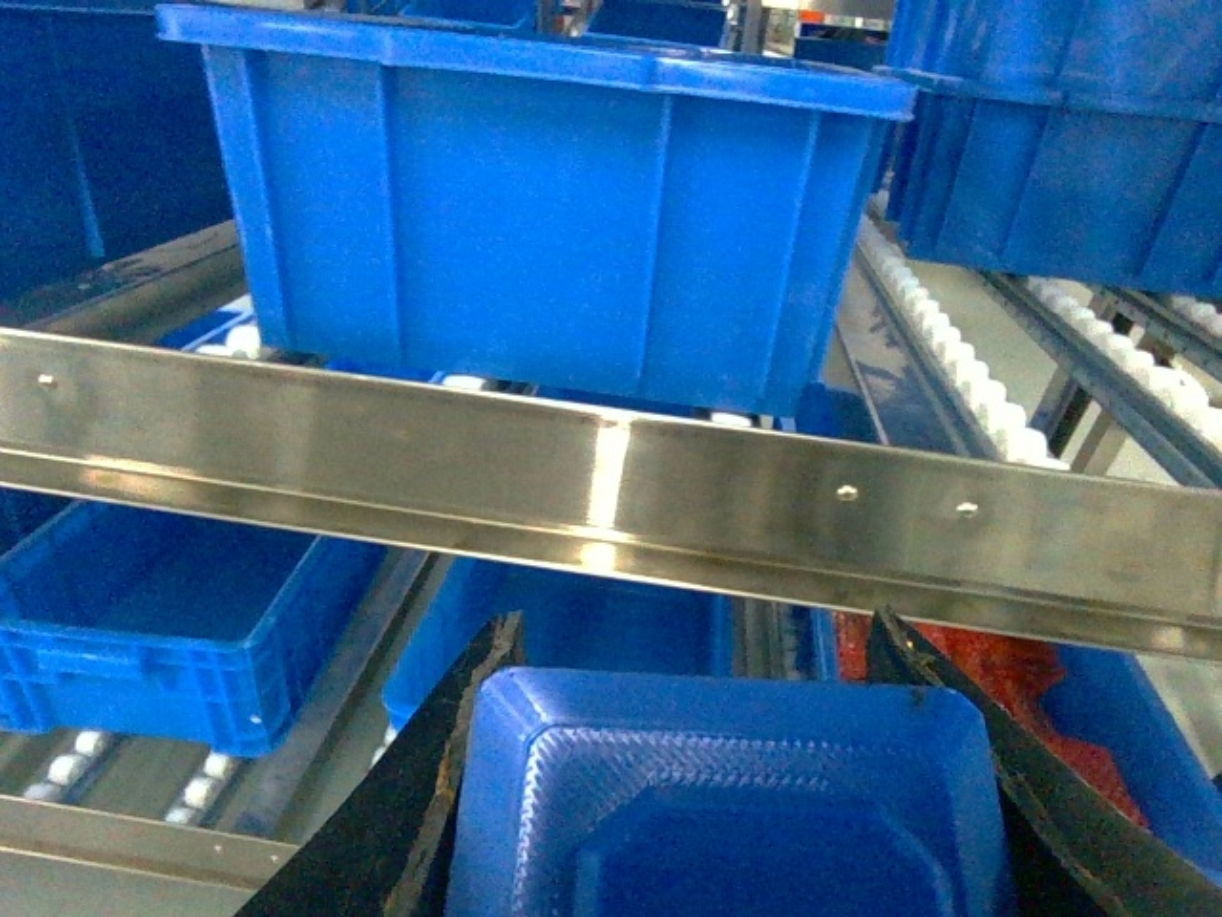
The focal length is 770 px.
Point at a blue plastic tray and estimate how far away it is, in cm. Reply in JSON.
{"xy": [625, 793], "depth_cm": 6.1}
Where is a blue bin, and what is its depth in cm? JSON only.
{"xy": [587, 214], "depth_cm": 36.5}
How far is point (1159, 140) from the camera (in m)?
0.696
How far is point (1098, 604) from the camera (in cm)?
37.6
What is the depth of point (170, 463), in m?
0.394
